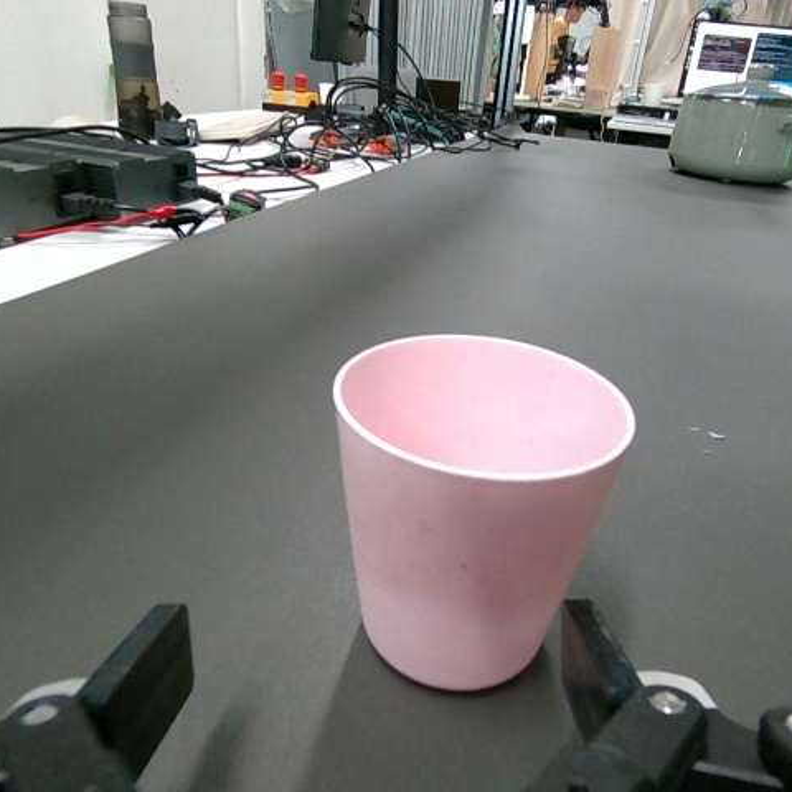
1. Relative to my fingertips, how far to the side is the pink cup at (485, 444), in inches? Return JSON. Positive means right.
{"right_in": 1.2}
2. What's the depth of the pink cup in this frame, in inches? Return JSON.
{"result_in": 8.0}
